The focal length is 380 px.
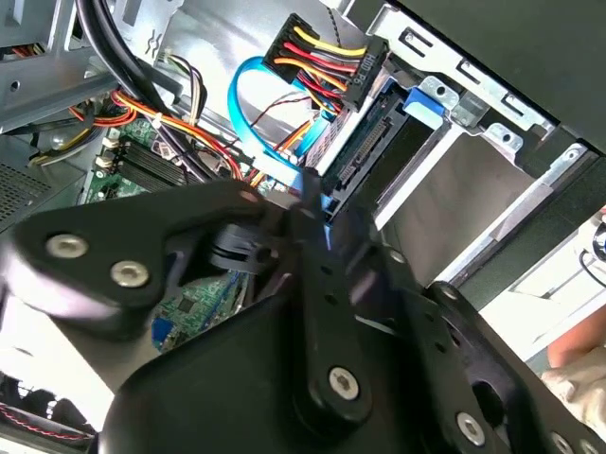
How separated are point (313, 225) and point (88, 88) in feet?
0.720

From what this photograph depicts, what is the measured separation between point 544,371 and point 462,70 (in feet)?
1.737

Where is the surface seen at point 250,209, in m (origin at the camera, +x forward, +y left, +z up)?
(0.105, 0.014, 0.004)

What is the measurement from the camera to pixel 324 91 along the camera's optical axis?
7.68 inches

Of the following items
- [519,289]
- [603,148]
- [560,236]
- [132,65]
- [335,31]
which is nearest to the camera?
[603,148]

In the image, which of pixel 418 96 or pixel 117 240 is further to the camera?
pixel 418 96

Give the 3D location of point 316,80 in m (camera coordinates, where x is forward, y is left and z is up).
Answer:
(0.195, -0.008, 0.075)

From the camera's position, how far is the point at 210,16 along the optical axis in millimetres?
283

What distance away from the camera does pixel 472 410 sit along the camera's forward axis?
0.230 ft

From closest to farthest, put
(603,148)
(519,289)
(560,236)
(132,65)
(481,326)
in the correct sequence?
(481,326)
(603,148)
(560,236)
(132,65)
(519,289)

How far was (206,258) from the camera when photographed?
104 mm

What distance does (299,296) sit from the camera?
0.274 feet

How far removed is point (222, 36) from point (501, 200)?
0.235m

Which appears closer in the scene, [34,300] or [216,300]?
[34,300]

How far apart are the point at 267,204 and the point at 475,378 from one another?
74mm

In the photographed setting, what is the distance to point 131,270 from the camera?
0.221 feet

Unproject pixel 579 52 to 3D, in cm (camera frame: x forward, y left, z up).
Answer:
(12.5, -9.4, 5.8)

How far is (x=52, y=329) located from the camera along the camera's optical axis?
6.2cm

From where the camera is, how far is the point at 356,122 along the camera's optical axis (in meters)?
0.169

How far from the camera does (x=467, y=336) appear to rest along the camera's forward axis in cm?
10.4

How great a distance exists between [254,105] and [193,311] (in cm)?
23.9

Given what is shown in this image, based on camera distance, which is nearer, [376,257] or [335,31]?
[376,257]
